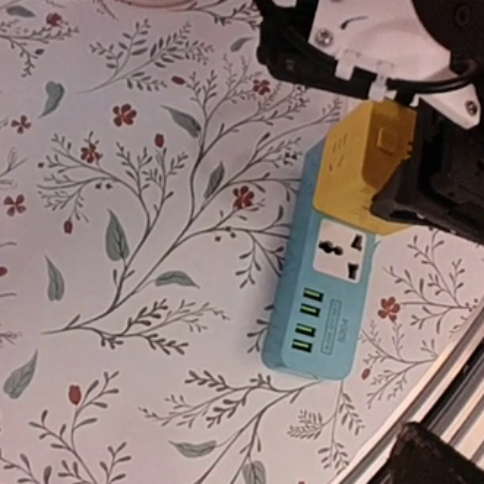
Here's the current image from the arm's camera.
required lateral move for the yellow plug located at <364, 148>:
right
TCP approach offset of the yellow plug located at <364, 148> (cm):
18.0
the yellow plug located at <364, 148> vertical displacement from gripper boresight, wrist camera (cm):
0.7 up
